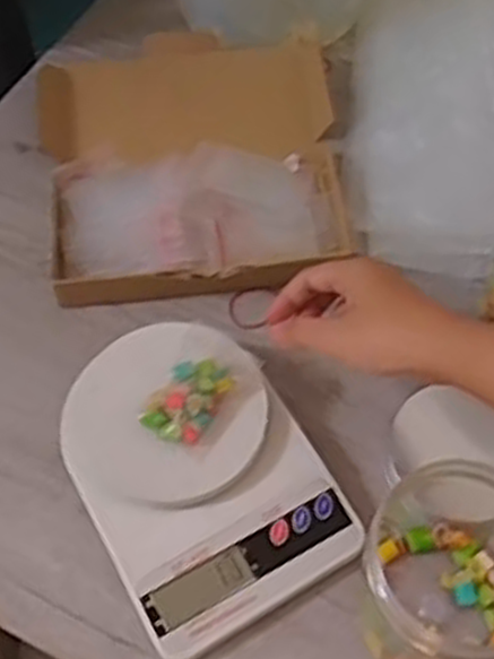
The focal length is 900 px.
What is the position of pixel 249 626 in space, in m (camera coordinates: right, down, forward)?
(0.001, 0.162, 0.510)

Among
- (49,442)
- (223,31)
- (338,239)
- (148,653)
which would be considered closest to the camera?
(148,653)

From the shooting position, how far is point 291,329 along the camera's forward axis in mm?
484

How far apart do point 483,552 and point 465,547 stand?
0.010 meters

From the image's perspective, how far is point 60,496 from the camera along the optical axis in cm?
55.1

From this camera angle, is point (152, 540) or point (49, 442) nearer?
point (152, 540)

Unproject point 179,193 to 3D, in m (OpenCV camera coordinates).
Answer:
(-0.049, -0.098, 0.645)

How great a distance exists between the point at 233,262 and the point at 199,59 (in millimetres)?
206

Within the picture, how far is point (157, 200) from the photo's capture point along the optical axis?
2.101 feet

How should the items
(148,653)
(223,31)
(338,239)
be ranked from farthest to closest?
(223,31), (338,239), (148,653)

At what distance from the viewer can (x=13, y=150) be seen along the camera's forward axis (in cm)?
69.3

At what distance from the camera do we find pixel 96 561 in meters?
0.520

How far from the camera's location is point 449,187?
635mm

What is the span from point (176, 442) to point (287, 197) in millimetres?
216

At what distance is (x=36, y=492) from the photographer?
55.3cm

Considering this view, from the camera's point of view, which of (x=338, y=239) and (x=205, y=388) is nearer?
(x=205, y=388)

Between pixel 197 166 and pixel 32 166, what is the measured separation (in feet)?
0.427

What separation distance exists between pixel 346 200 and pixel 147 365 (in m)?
0.199

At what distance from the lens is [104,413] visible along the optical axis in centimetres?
53.2

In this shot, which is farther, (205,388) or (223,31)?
(223,31)

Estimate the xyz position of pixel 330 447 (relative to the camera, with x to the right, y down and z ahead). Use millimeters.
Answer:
(52, 72, 560)

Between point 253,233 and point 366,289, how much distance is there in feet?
0.608

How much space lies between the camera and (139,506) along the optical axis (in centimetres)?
51.7
